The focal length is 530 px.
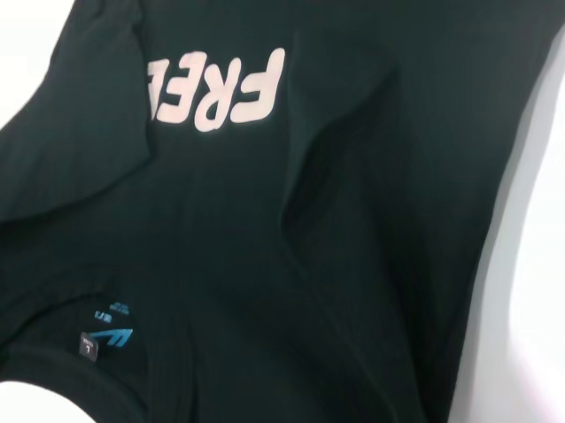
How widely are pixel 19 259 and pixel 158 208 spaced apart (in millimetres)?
144

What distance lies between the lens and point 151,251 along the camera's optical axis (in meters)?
0.386

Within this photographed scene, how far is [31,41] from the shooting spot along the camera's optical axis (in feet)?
1.969

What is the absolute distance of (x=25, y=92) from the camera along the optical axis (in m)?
0.560

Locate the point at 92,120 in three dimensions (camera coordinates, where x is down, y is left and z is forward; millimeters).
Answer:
(-78, 163, 466)

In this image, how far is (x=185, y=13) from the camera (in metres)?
0.439

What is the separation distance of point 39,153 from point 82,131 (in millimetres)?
52

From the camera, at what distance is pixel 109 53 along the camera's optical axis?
0.488 metres

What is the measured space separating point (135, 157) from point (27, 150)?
0.475ft

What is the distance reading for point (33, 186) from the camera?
471 millimetres

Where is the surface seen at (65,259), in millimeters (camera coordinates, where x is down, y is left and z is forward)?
(38, 171, 427)

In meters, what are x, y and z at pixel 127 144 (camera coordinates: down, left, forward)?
(-0.053, 0.122, 0.427)

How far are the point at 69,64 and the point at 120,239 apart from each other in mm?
211

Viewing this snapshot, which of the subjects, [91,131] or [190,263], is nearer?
[190,263]

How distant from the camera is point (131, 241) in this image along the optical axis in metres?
0.397

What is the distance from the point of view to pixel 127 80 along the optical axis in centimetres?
46.1

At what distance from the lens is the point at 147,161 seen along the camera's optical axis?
16.27 inches

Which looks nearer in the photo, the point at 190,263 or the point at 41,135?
the point at 190,263

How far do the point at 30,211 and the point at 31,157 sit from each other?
0.191 feet

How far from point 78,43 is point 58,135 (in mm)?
99
